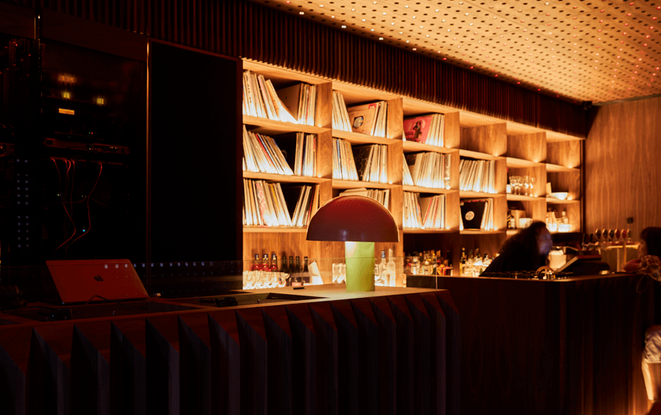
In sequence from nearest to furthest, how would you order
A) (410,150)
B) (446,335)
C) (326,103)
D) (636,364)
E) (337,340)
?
(337,340)
(446,335)
(636,364)
(326,103)
(410,150)

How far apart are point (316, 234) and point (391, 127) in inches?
98.2

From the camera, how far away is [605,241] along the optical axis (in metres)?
5.48

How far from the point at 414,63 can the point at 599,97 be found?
8.39 ft

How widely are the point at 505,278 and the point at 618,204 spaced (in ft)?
12.2

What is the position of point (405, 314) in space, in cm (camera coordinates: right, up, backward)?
(26, -37, -205)

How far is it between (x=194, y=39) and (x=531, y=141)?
3.86 m

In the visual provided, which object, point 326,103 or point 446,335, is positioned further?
point 326,103

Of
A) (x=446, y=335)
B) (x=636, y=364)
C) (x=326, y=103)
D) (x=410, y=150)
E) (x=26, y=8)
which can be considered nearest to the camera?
(x=446, y=335)

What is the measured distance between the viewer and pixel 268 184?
3.95 metres

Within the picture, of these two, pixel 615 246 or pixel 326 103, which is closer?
pixel 326 103

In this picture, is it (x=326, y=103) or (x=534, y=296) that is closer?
(x=534, y=296)

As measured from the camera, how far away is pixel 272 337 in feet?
5.62

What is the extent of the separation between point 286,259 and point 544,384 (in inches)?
66.7

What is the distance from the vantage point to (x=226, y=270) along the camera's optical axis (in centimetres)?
232

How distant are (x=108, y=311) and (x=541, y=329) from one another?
2.09 metres

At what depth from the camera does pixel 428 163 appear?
16.3 feet

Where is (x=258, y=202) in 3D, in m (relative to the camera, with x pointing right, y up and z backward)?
(-0.45, 0.03, -3.86)

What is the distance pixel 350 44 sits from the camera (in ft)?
13.8

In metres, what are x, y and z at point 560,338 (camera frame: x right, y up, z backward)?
(1.14, -0.64, -2.88)

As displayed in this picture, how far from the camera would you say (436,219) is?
505cm

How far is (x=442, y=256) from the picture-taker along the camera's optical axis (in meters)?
5.19

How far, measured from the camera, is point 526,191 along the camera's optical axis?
19.3 ft
